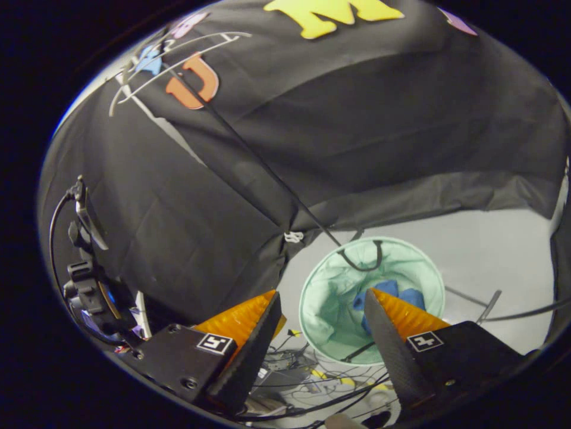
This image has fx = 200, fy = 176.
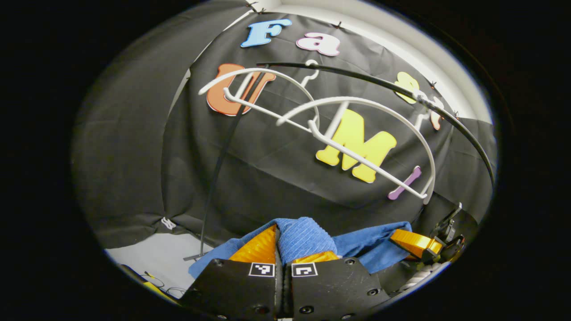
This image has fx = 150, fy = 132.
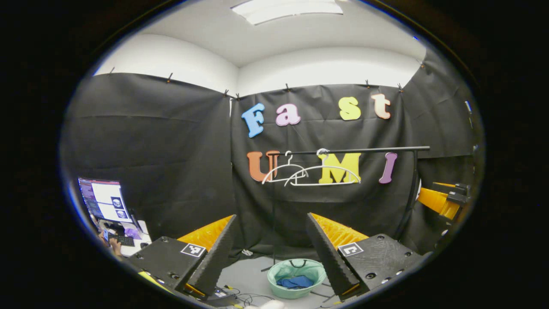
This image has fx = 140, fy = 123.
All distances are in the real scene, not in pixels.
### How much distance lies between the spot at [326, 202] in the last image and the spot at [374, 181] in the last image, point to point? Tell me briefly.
Around 43.4 centimeters, point to point.

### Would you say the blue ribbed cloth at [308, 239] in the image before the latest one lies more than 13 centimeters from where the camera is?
No

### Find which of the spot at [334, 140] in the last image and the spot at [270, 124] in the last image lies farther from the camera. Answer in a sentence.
My answer is the spot at [270, 124] in the last image.

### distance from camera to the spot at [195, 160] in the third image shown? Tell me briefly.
Maybe 96.7 centimeters.

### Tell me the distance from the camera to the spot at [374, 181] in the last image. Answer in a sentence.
It's roughly 83.6 centimeters from the lens.

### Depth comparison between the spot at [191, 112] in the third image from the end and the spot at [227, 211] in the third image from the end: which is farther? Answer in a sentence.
That's the spot at [227, 211] in the third image from the end.

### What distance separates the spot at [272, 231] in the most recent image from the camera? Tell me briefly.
Close to 119.8 centimeters.

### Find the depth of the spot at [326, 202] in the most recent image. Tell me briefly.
Estimated at 99.1 centimeters.

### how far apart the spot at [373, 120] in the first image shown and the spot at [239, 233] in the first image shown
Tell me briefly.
Looks like 94.1 centimeters.

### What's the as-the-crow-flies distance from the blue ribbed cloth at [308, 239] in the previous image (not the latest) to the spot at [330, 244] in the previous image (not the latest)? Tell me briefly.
Close to 1.9 centimeters.

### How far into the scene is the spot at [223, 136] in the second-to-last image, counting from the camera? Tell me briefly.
About 64.8 centimeters from the camera.

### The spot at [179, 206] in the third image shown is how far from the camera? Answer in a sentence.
That's 78.2 centimeters.

